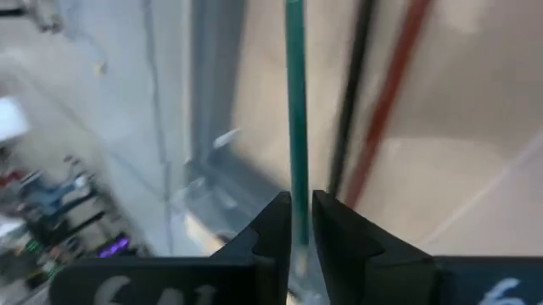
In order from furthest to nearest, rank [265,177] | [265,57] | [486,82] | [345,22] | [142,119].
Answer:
1. [142,119]
2. [265,177]
3. [265,57]
4. [345,22]
5. [486,82]

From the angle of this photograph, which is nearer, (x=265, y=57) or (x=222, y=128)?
(x=265, y=57)

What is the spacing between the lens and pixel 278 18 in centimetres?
13.6

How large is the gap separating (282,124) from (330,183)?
0.045m

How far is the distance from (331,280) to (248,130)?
12.5 centimetres

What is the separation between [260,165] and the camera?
196 mm

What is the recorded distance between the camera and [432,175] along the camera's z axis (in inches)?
4.90

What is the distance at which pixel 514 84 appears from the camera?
0.305 feet

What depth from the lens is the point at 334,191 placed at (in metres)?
0.165

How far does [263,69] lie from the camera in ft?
0.515

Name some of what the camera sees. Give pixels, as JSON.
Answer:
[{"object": "green pencil", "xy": [295, 110]}]

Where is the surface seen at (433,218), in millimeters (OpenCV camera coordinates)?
(78, 31, 133)

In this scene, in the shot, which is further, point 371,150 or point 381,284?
point 371,150

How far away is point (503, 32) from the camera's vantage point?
0.293ft

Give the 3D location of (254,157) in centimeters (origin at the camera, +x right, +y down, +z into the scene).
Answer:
(-1.4, 0.1, 19.6)

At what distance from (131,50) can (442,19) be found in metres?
0.238

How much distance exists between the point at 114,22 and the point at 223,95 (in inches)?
5.57

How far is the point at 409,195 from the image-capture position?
13.6 cm
